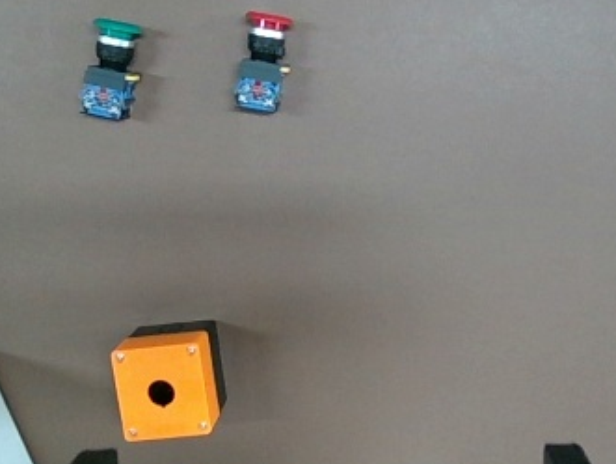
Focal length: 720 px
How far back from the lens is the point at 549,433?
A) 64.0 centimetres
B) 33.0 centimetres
A)
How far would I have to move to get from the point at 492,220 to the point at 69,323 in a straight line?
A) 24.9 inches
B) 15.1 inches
B)
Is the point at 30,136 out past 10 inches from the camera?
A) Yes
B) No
A)
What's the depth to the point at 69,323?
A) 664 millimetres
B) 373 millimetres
A)
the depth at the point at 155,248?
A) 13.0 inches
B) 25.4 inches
B)
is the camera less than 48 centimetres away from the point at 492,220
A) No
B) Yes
A)
